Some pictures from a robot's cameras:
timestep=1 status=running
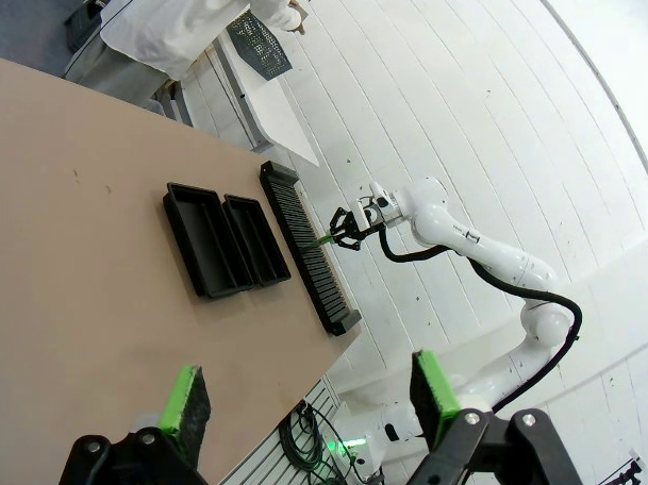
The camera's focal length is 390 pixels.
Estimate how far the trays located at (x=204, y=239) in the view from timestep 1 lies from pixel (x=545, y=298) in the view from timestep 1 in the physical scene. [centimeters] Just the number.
73

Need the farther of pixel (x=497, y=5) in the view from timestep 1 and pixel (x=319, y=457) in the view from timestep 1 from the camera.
pixel (x=497, y=5) in the view from timestep 1

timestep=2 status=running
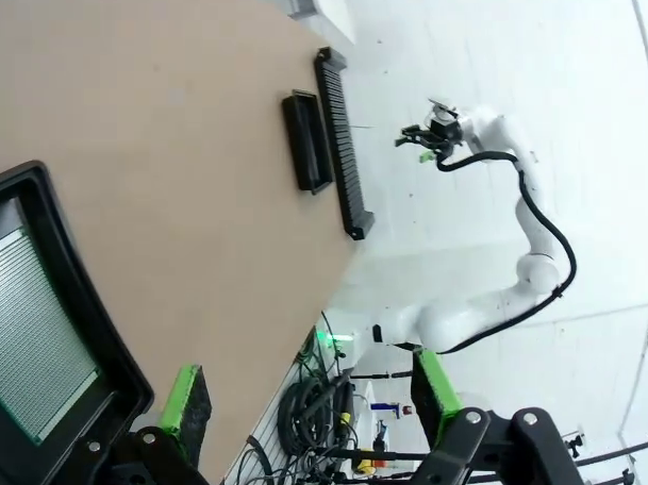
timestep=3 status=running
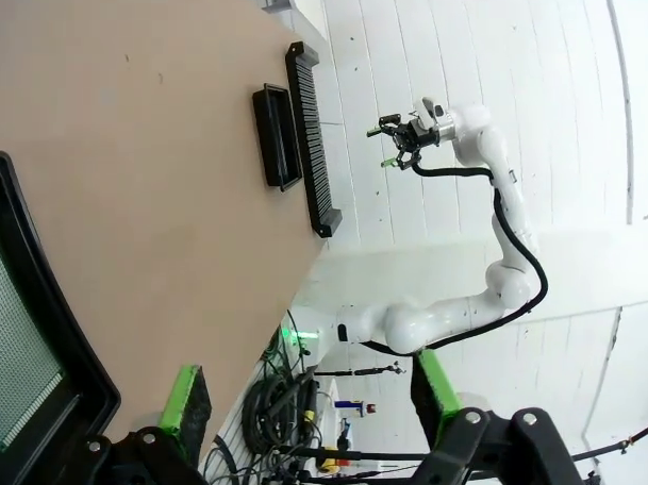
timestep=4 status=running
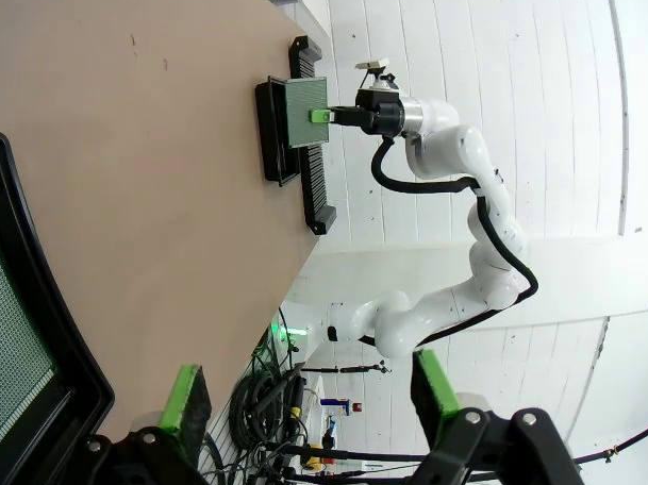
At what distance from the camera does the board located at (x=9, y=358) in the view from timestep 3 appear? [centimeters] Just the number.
17

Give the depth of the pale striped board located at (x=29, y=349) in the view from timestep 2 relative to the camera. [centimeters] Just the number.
18

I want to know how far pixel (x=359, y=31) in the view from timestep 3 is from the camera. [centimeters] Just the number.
187

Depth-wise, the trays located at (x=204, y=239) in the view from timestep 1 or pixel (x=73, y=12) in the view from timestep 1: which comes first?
trays located at (x=204, y=239) in the view from timestep 1

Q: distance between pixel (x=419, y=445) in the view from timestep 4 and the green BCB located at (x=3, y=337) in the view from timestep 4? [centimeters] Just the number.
298

